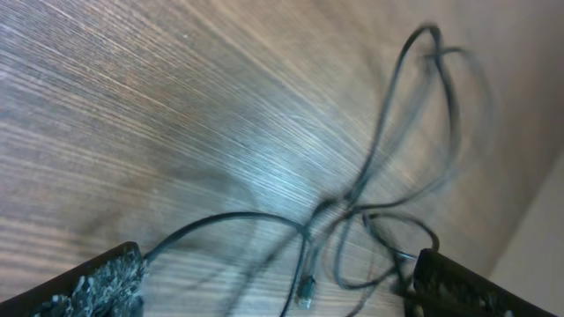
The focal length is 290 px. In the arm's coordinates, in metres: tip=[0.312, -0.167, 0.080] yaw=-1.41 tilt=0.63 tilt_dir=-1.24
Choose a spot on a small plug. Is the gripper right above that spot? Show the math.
Small plug: at (306, 289)
Going straight down, the gripper lands at: (190, 173)
Error right in the image ~ 0.097 m
Error up in the image ~ -0.143 m
Image right, in the arm's axes = (cos(yaw), sin(yaw)) = (cos(-1.41), sin(-1.41)) = (0.160, -0.987)
Image up, in the arm's axes = (-sin(yaw), cos(yaw)) = (0.987, 0.160)
Move = error right * image right + error up * image up = 0.097 * (0.160, -0.987) + (-0.143) * (0.987, 0.160) = (-0.126, -0.119) m
Goal = tip + move = (0.312, -0.167) + (-0.126, -0.119) = (0.186, -0.286) m
Length of the move = sqrt((-0.126)**2 + (-0.119)**2) = 0.173 m
Lined up (within 0.02 m)? 0.173 >= 0.02, so no
